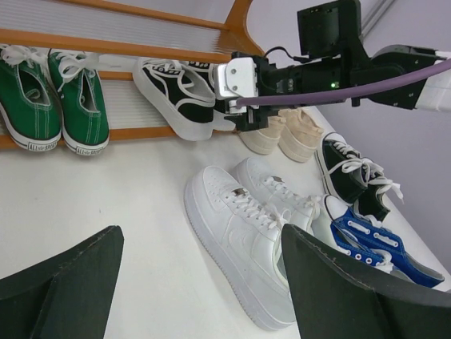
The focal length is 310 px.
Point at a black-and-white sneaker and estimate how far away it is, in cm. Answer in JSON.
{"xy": [174, 88], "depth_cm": 57.3}
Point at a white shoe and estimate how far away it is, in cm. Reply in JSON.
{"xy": [261, 140], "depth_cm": 68.2}
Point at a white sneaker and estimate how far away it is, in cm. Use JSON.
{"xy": [253, 172], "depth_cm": 56.7}
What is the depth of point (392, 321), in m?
0.061
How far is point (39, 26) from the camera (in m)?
0.422
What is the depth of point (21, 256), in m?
0.373
